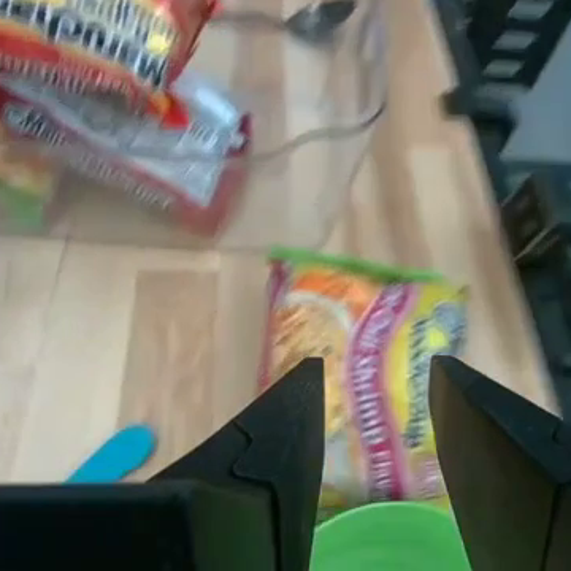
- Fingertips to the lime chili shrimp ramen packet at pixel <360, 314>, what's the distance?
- 147 millimetres.
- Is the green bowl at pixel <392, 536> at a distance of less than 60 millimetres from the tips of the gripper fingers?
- No.
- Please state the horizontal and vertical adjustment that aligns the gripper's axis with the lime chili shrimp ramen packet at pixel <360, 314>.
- Right: 1 millimetre, down: 44 millimetres.
